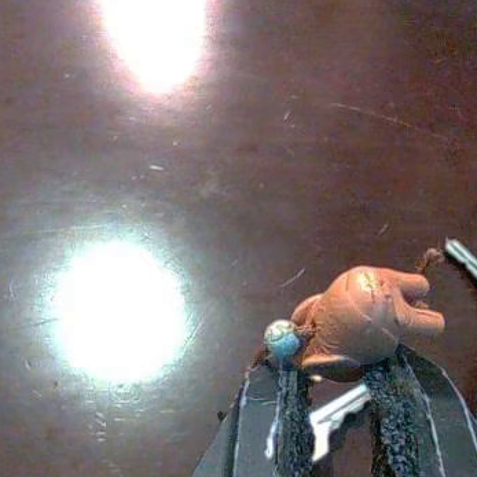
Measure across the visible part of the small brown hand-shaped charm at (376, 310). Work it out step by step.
True size: about 2.5 cm
Edge pixels: (299, 353), (427, 283)
Size in pixels = sqrt((427 - 299)^2 + (353 - 283)^2) = 146 px
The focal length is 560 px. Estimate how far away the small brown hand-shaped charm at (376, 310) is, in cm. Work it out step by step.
Distance = focal length * true size / size in pixels = 560 * 2.5 / 146 = 9.6 cm
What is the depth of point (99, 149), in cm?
20.1
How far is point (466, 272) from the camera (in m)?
0.19
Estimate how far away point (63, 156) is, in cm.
19.7
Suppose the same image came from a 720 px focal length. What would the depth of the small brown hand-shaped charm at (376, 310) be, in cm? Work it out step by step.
Distance = focal length * true size / size in pixels = 720 * 2.5 / 146 = 12.3 cm
